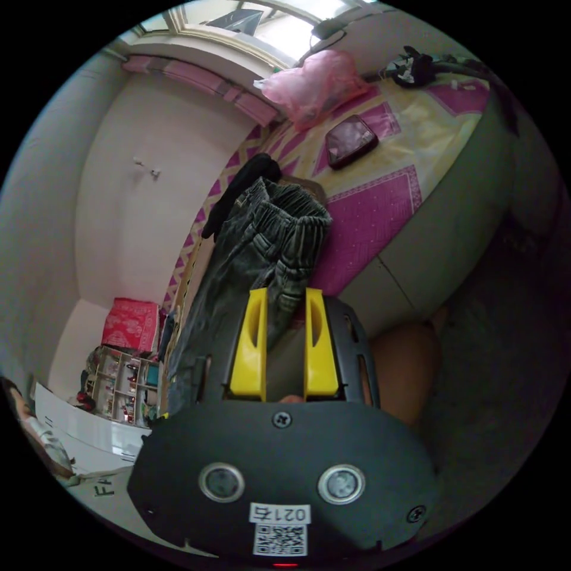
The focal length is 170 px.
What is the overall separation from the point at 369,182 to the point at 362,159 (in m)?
0.067

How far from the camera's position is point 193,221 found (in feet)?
6.181

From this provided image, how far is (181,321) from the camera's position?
0.913 metres

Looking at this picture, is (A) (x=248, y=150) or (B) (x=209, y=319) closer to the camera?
(B) (x=209, y=319)

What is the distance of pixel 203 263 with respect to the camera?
92.1 cm

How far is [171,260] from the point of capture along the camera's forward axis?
2123 mm

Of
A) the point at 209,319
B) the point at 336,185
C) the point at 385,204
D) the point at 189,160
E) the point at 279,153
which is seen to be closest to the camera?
the point at 385,204

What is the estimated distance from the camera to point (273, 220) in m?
0.272

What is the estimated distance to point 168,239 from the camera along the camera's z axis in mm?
1914

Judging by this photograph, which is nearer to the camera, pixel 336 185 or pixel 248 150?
pixel 336 185

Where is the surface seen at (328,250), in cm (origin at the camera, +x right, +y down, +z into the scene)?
(5.2, -5.2, 21.2)

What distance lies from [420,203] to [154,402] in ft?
11.370

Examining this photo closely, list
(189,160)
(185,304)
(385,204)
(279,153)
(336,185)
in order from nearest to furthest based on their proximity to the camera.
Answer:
(385,204), (336,185), (279,153), (185,304), (189,160)

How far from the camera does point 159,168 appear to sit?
4.274ft

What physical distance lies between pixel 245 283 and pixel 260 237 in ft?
0.291

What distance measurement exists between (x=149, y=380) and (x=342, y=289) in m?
3.399

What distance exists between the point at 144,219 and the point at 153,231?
0.694 feet

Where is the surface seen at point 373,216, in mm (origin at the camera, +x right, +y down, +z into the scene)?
(102, -87, 173)

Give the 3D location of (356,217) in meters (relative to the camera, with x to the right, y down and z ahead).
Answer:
(0.087, -0.092, 0.192)

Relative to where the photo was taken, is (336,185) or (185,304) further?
(185,304)

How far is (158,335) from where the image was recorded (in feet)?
7.648

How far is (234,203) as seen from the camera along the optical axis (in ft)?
1.749

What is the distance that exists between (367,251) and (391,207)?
0.062 m
